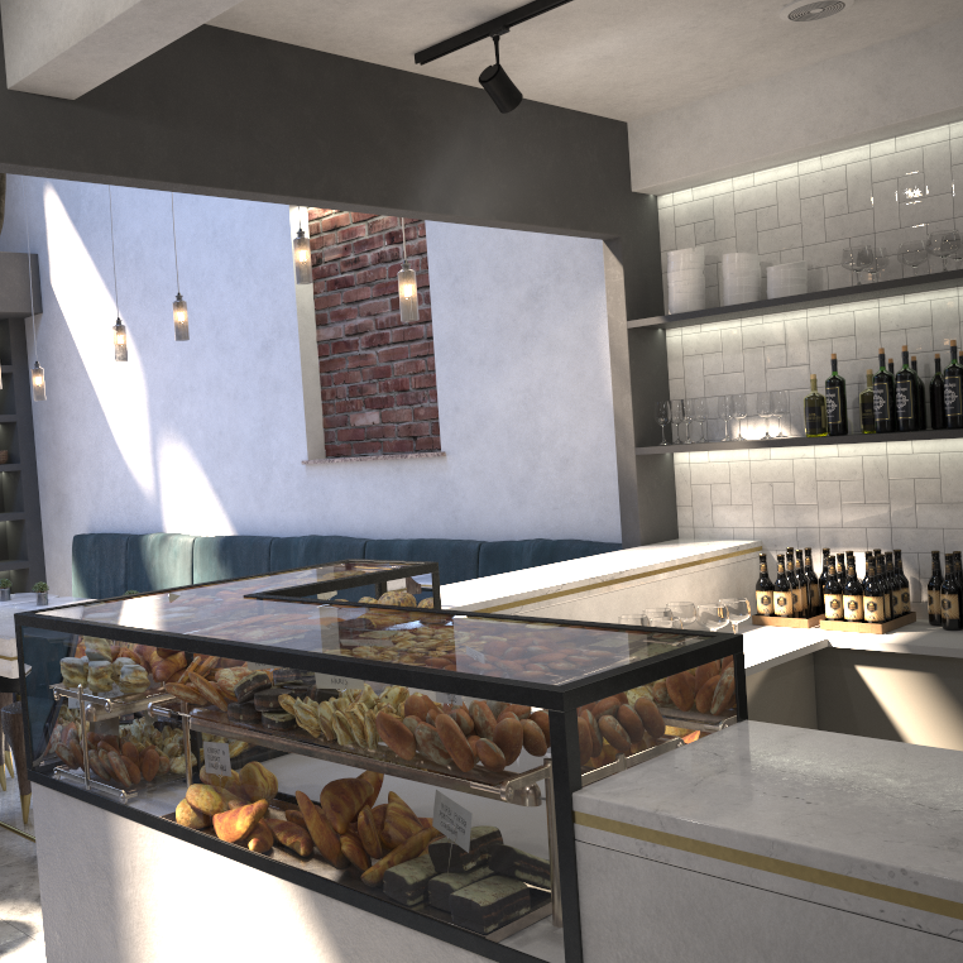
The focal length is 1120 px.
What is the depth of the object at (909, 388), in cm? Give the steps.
Edge pixels: (904, 344), (909, 431)
Real span ~ 32.2 cm
Apparent span = sqrt((909 - 904)**2 + (431 - 344)**2) = 87 px
Depth = focal length * real span / apparent span = 1120 * 32.2 / 87 = 414.5 cm
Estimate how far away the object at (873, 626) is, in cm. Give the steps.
Edge pixels: (821, 628), (916, 620)
Real span ~ 36.1 cm
Apparent span = sqrt((916 - 821)**2 + (628 - 620)**2) = 95 px
Depth = focal length * real span / apparent span = 1120 * 36.1 / 95 = 425.6 cm
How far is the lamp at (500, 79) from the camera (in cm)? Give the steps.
Edge pixels: (492, 35), (518, 105)
Real span ~ 23.9 cm
Apparent span = sqrt((518 - 492)**2 + (105 - 35)**2) = 75 px
Depth = focal length * real span / apparent span = 1120 * 23.9 / 75 = 356.9 cm
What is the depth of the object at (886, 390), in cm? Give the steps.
Edge pixels: (880, 348), (884, 433)
Real span ~ 32.0 cm
Apparent span = sqrt((884 - 880)**2 + (433 - 348)**2) = 85 px
Depth = focal length * real span / apparent span = 1120 * 32.0 / 85 = 421.6 cm
